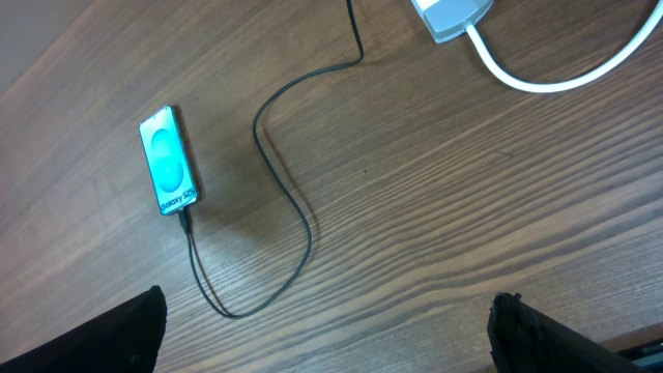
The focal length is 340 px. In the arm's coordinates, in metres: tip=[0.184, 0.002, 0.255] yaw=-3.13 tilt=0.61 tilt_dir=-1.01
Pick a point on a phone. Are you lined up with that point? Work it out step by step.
Phone: at (176, 191)
Spot straight below the gripper: (417, 240)
Offset right in the picture ≈ -0.316 m
Offset up in the picture ≈ 0.055 m
Picture right, in the arm's axes = (cos(yaw), sin(yaw)) = (cos(-3.13), sin(-3.13)) = (-1.000, -0.012)
Picture up, in the arm's axes = (-sin(yaw), cos(yaw)) = (0.012, -1.000)
Move = offset right * picture right + offset up * picture up = -0.316 * (-1.000, -0.012) + 0.055 * (0.012, -1.000) = (0.317, -0.051) m
New position = tip + move = (0.184, 0.002) + (0.317, -0.051) = (0.501, -0.049) m
Distance to move = sqrt(0.317^2 + (-0.051)^2) = 0.321 m
Lined up (within 0.02 m)? 0.321 >= 0.02, so no
